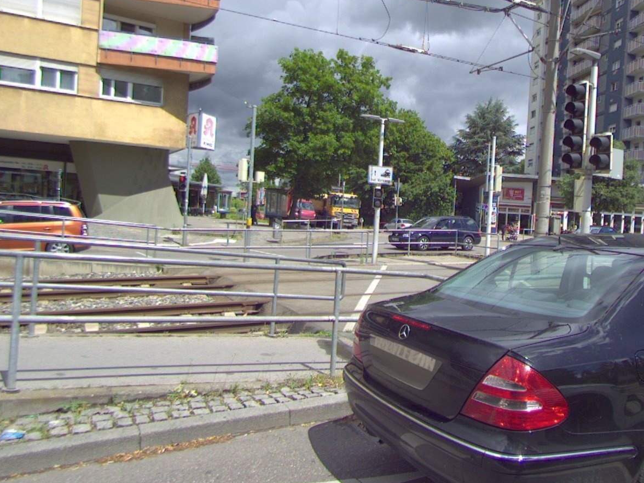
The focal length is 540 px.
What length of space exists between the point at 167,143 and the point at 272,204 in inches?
397

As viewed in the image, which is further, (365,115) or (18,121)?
(365,115)

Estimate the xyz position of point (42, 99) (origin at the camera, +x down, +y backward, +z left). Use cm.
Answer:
(-565, -2326, 1139)

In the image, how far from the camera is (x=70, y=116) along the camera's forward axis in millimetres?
23617

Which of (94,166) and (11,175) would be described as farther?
(11,175)

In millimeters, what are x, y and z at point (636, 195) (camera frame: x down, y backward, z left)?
(-4121, -47561, -29324)

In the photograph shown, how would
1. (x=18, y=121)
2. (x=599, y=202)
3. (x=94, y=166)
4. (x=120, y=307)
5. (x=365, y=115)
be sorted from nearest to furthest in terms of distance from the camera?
1. (x=120, y=307)
2. (x=18, y=121)
3. (x=94, y=166)
4. (x=365, y=115)
5. (x=599, y=202)

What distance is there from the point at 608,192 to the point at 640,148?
77.3ft

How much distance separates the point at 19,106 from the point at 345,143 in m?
15.3

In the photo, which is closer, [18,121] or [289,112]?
[18,121]

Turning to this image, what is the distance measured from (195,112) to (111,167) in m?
4.72

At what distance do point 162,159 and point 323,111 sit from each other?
30.5ft

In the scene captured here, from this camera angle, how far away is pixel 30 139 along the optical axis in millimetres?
26884

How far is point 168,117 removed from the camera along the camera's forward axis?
25.0 m

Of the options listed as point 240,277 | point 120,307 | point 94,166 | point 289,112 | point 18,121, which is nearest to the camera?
point 120,307

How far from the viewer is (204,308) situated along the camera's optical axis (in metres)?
8.88

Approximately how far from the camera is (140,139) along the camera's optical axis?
24.7 m

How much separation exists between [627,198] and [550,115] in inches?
1656

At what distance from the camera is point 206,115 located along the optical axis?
2485cm

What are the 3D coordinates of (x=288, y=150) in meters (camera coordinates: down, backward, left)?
(-5.00, -30.98, 1.86)

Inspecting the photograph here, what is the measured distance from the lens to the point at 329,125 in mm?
31257

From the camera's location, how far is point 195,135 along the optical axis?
24.3m

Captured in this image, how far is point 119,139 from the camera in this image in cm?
2512
